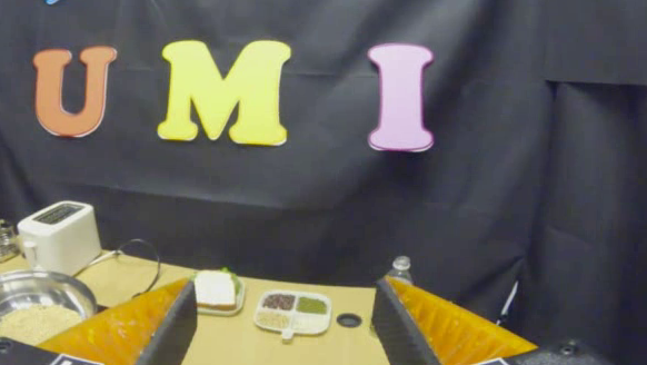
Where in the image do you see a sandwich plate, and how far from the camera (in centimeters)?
(216, 290), 75.3 centimeters

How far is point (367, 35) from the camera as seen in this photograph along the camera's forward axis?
86.7 centimetres

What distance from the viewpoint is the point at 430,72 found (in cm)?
86.7

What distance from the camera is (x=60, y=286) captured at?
22.11 inches

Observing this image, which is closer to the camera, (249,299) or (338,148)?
(249,299)

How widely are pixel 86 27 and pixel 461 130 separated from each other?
45.65 inches

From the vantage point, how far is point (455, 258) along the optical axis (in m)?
0.978

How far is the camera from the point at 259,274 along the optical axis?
1.020 m

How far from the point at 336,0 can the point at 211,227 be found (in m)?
0.801

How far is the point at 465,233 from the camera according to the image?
96.0cm

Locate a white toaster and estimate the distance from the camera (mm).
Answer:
(58, 237), 675 mm

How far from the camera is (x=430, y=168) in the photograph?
0.935 m

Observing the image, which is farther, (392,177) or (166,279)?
(392,177)

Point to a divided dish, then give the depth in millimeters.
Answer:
(292, 309), 749 millimeters

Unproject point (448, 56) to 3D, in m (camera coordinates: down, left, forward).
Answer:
(-0.364, -0.337, 0.846)

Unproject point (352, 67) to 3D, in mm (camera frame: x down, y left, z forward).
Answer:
(-337, -82, 888)

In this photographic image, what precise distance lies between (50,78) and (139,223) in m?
0.603

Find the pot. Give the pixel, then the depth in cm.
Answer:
(26, 307), 48.2 cm

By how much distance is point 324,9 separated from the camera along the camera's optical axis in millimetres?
858

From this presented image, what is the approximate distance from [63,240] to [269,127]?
63.6 cm

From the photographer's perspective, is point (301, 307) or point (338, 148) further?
point (338, 148)
